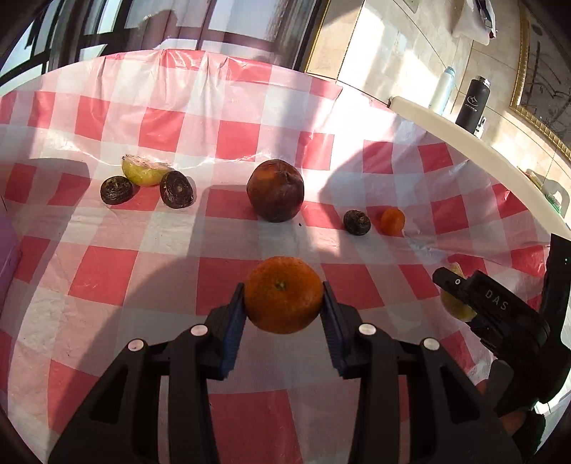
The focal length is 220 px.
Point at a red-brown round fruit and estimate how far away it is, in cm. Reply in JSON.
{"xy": [274, 187], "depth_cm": 21.0}
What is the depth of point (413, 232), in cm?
30.1
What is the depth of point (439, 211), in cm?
27.7
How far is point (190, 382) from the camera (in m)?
0.05
